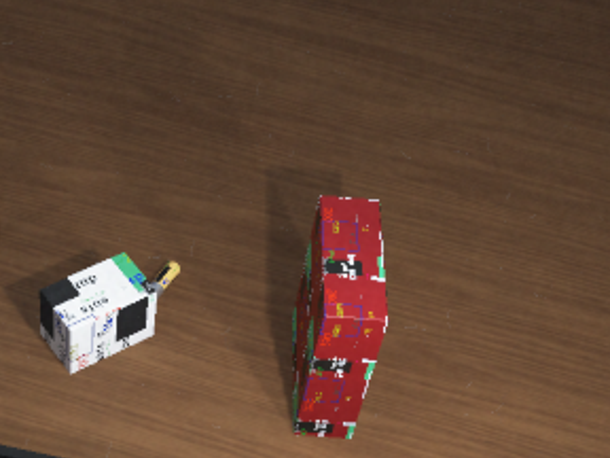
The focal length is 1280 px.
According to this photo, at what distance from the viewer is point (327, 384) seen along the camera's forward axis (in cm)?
134.3

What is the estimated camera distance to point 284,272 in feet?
5.152

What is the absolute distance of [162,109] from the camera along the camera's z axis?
1741 mm

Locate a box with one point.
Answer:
(98, 312)

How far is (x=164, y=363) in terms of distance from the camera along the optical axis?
1.449 metres

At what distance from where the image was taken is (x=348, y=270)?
1306 millimetres

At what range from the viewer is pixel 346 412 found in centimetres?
137.9

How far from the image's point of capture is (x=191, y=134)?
1714mm
